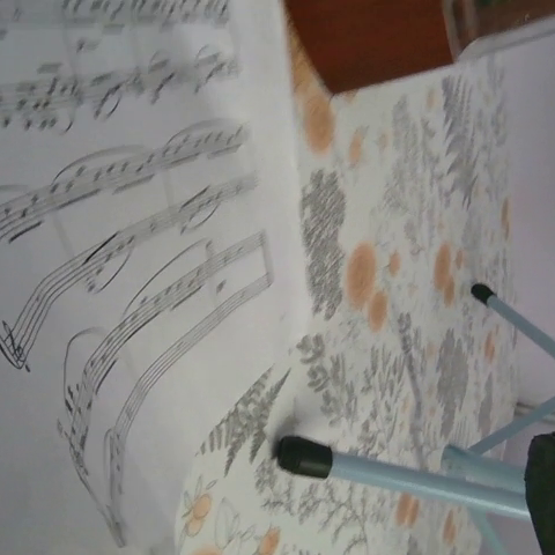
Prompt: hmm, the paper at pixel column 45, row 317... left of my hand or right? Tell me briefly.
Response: Left, judging by the image.

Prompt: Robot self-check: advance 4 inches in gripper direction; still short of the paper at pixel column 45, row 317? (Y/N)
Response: N

